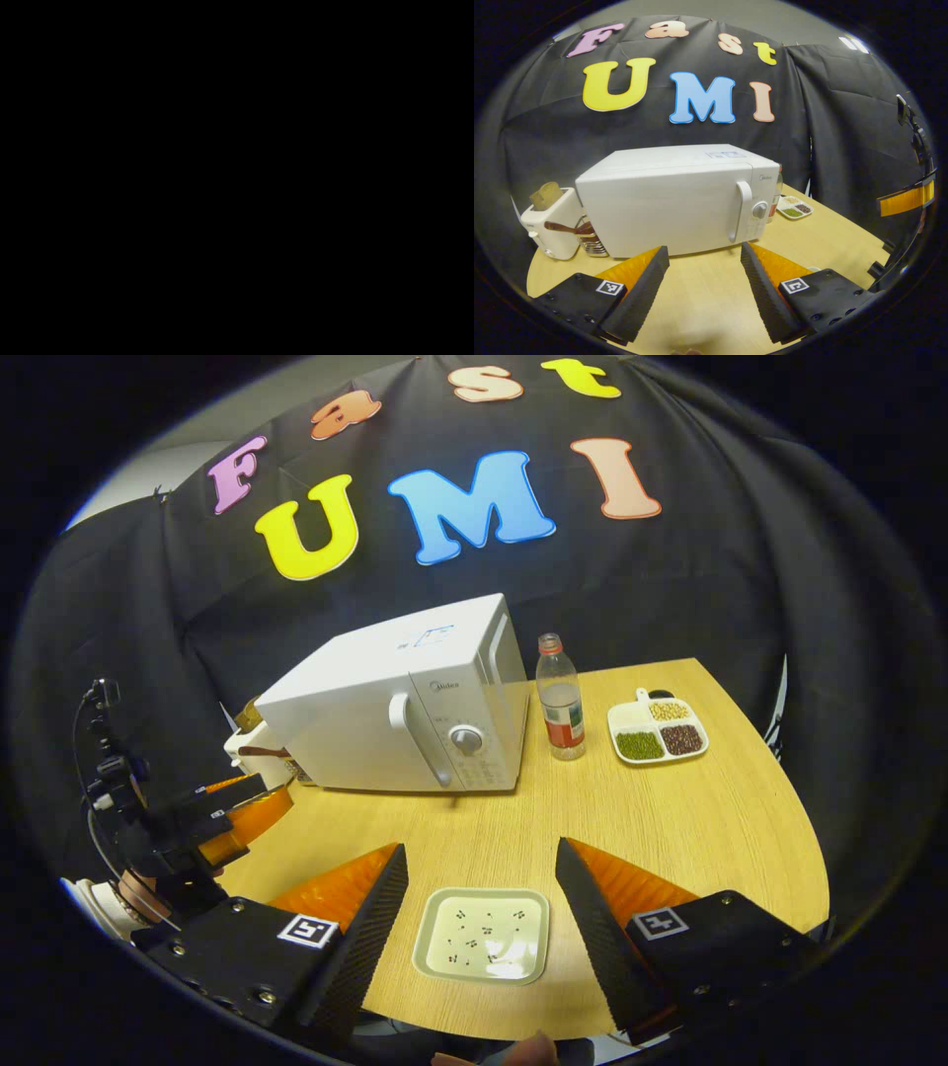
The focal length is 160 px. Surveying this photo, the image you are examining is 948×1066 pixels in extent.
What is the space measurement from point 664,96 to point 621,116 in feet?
0.768

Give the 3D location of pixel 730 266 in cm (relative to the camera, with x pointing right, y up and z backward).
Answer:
(5.5, -26.3, -35.0)

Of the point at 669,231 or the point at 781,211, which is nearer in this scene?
the point at 669,231

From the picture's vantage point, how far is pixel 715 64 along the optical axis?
0.680m

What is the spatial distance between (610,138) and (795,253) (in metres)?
0.883

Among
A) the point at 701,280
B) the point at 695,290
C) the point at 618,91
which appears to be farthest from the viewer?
the point at 618,91

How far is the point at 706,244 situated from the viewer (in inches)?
14.64

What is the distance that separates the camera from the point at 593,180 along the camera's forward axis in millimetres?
231

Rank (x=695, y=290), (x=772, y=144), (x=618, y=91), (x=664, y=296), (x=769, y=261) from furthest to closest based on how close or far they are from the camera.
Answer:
(x=772, y=144) > (x=618, y=91) > (x=695, y=290) > (x=664, y=296) > (x=769, y=261)

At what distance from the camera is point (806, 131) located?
1000 millimetres

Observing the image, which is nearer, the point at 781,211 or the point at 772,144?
the point at 781,211

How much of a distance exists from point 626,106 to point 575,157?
1.182 feet

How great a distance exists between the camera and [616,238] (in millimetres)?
288

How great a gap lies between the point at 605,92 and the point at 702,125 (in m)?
0.525

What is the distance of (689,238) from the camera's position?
1.136ft

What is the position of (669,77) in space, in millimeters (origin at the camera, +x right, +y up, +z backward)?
(-198, 566, -614)

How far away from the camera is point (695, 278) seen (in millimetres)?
305

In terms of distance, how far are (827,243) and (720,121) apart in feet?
2.667

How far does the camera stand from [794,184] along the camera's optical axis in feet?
3.683

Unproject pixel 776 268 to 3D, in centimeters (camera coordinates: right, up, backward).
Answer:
(5.0, -7.6, -9.1)

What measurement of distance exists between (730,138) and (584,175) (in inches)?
29.93

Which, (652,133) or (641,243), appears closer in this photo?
(641,243)

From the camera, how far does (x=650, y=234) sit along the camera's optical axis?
310 millimetres
